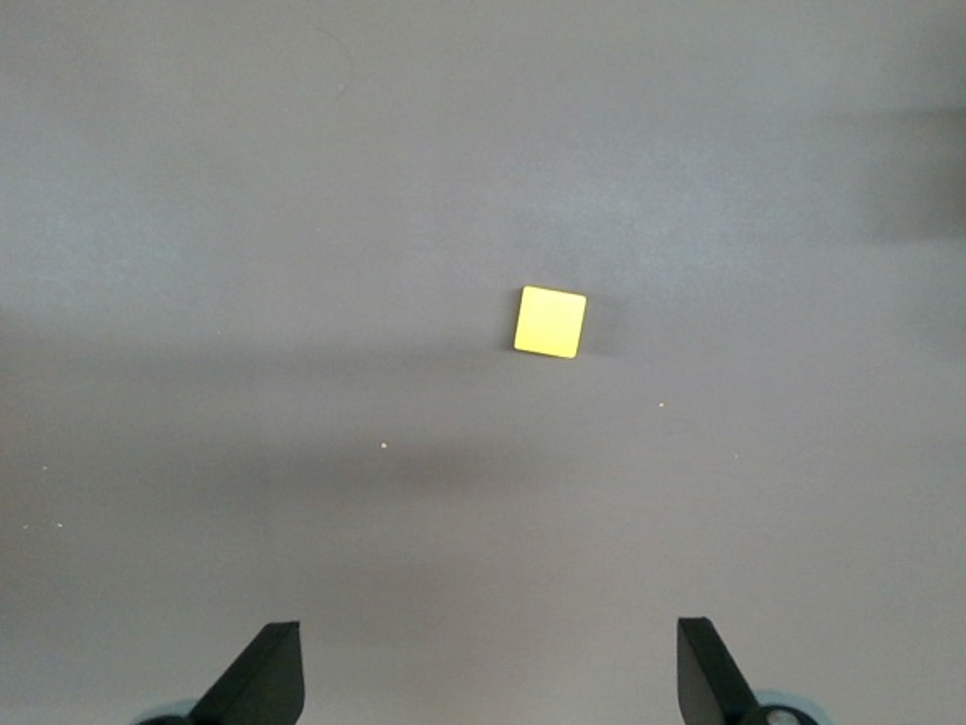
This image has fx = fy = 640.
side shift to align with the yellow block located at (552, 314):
1.2 inches to the right
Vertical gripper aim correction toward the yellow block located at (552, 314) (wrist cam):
up
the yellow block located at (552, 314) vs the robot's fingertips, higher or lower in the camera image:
higher
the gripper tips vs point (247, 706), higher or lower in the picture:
higher
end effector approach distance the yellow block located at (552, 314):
13.7 inches
